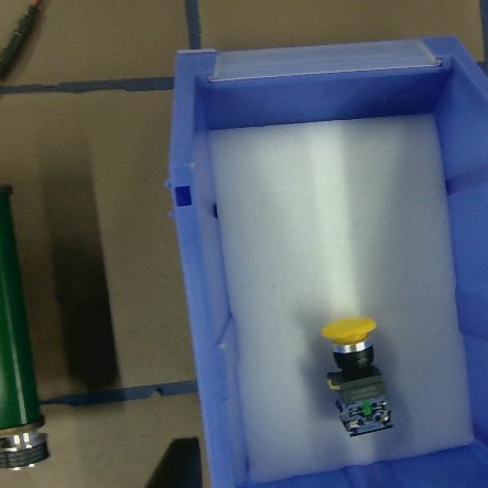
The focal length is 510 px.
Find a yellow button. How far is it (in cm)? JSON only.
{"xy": [344, 331], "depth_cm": 35.8}
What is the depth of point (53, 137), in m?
0.39
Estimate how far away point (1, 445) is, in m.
0.33
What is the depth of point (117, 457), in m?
0.40
